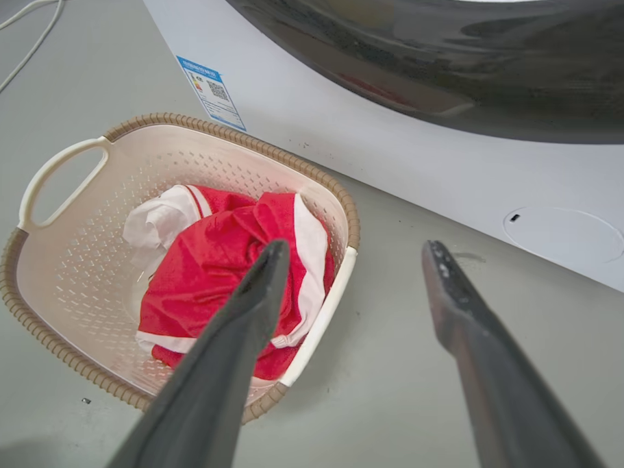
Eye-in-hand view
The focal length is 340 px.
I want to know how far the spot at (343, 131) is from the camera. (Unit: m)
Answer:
The spot at (343, 131) sits about 0.386 metres away.
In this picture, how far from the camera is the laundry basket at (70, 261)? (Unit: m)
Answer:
It's 0.413 metres away.
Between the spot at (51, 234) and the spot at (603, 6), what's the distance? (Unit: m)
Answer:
It comes to 0.501 metres.
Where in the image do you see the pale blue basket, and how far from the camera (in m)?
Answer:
This image doesn't seem to have a pale blue basket in it.
